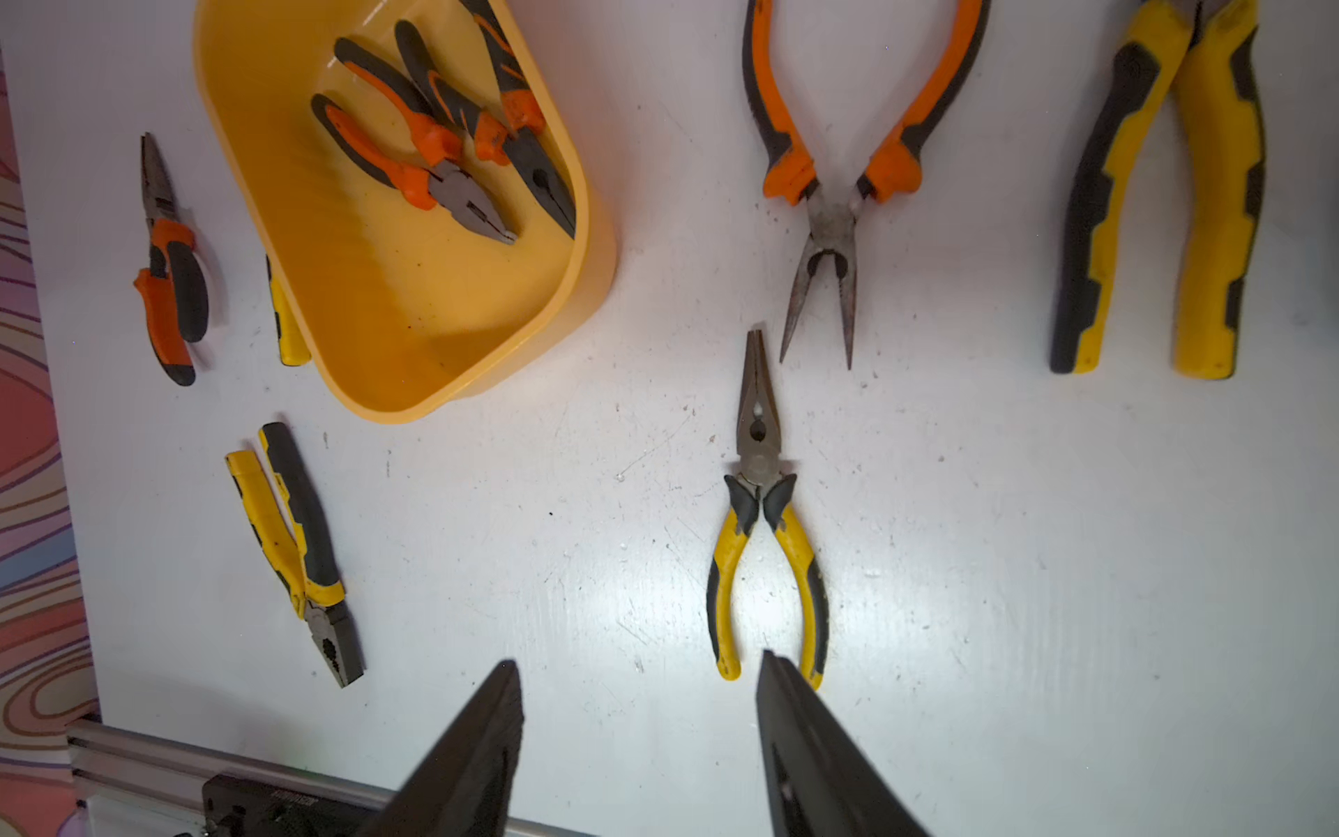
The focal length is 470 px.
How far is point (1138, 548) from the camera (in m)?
0.196
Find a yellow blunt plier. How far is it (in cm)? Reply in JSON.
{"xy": [300, 553], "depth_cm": 32.0}
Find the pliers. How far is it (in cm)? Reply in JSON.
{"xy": [890, 176], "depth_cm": 19.5}
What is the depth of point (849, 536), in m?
0.230
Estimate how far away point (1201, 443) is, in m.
0.187
